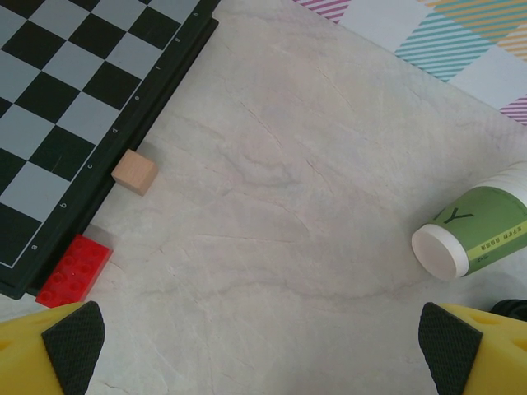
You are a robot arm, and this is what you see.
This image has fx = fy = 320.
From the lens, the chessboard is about 306 millimetres away.
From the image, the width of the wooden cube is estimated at 35 millimetres.
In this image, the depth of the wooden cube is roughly 301 millimetres.
